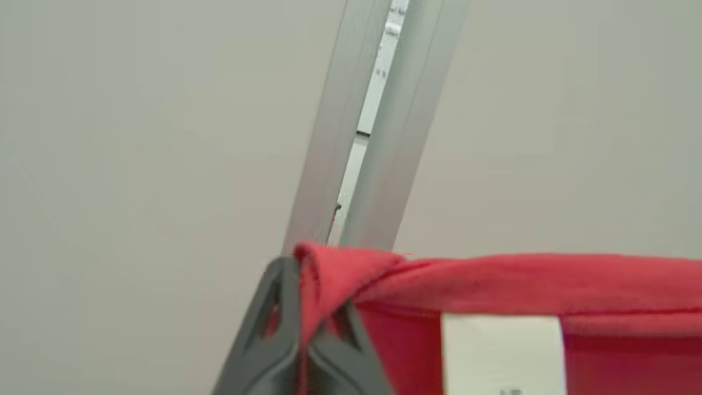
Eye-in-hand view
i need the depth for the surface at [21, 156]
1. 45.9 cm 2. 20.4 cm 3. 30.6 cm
3
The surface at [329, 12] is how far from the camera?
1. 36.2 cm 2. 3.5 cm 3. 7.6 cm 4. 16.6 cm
1
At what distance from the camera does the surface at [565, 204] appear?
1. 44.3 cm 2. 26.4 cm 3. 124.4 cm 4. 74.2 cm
1
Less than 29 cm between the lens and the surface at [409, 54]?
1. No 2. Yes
1
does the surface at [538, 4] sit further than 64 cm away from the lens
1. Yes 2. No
2
